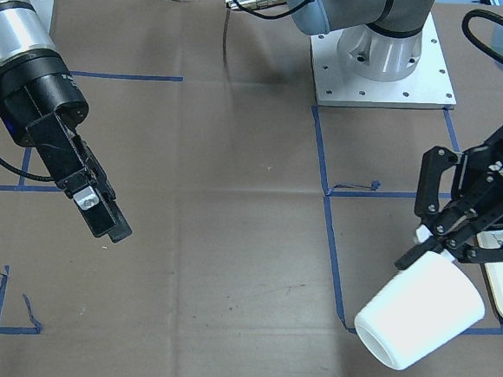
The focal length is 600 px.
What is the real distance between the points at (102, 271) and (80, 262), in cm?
3.8
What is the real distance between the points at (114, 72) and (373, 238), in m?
0.55
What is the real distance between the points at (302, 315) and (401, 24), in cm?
52.0
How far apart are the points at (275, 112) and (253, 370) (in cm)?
46.8
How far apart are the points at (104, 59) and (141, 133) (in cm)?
18.7
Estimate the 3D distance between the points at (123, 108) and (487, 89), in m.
0.67
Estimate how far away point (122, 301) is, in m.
0.87
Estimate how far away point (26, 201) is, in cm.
95.0
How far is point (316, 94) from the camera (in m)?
1.08
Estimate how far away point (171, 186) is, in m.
0.98
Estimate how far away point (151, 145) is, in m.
1.01
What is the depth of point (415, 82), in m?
1.09
